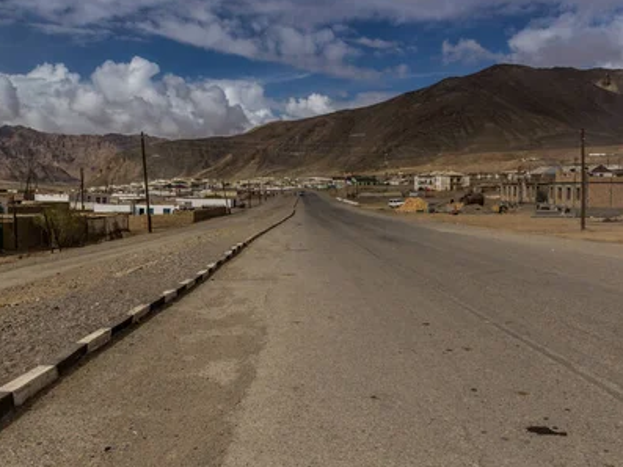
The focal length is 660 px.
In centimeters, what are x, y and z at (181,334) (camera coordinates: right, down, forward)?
(-169, 131, 852)

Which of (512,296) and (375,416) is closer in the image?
(375,416)

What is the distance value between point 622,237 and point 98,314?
94.0 feet

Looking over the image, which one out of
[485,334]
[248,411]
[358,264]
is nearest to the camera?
[248,411]

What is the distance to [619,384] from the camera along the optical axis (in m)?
6.05

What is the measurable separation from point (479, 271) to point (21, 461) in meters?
13.0

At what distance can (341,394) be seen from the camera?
5.76m

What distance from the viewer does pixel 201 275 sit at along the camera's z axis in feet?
48.7

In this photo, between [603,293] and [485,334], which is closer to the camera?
[485,334]

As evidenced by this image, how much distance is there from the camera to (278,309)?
10.5 meters

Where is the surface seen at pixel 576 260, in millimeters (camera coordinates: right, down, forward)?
(7498, 768, 18977)

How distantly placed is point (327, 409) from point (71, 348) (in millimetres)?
3191

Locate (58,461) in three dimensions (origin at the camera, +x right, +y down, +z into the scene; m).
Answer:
(-1.65, 1.48, 4.28)

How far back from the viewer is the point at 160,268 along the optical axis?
16917 millimetres

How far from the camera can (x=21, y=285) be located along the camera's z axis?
18.3 m

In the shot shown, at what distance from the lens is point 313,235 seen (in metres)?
32.1

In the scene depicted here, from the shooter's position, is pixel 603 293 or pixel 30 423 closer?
pixel 30 423

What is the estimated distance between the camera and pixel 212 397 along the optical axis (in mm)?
5697

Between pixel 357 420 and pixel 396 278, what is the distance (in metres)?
9.83

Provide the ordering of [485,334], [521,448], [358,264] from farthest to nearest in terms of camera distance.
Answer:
[358,264], [485,334], [521,448]

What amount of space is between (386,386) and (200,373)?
185 centimetres

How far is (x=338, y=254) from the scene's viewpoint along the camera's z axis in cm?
2137

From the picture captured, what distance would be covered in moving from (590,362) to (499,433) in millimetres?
2547
